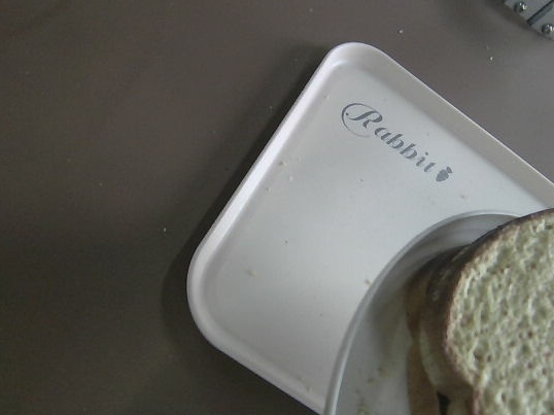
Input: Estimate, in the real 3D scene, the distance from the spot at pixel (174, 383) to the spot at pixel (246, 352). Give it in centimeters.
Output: Roughly 3.6cm.
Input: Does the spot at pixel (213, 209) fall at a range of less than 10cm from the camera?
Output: No.
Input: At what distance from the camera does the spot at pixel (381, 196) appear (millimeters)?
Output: Roughly 300mm.
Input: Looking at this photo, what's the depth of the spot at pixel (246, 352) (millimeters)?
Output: Roughly 232mm.
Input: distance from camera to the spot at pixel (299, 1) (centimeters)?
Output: Roughly 33.1cm.
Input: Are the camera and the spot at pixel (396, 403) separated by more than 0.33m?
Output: No.
